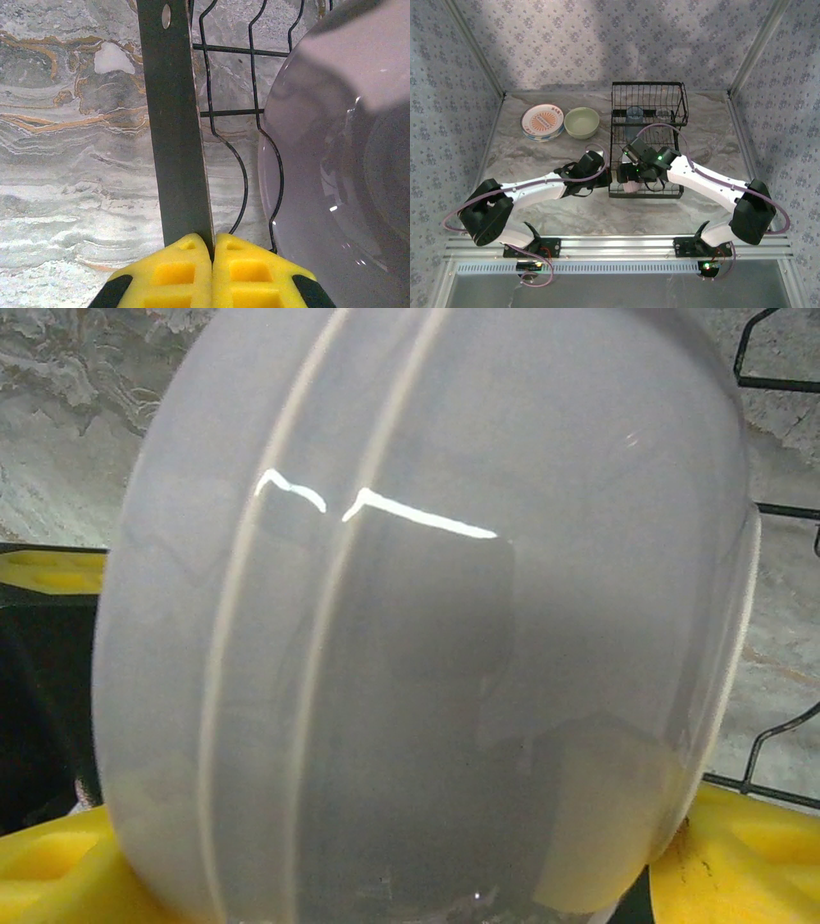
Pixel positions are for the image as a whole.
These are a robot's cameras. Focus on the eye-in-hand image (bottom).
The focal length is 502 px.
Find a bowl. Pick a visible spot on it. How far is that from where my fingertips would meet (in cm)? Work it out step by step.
Where the fingertips would meet: pixel (416, 805), depth: about 9.3 cm
Bowl: pixel (423, 629), depth: about 5.6 cm
Forward = object depth - fingertip depth = 5.6 - 9.3 = -3.7 cm
Right of the fingertips: about 0.0 cm
Down from the fingertips: about -3.4 cm
Total distance = sqrt(forward^2 + right^2 + down^2) = sqrt((-3.7)^2 + 0.0^2 + (-3.4)^2) = 5.0 cm
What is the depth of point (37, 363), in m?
0.249
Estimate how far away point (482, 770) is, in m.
0.060
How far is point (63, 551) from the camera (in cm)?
14.1
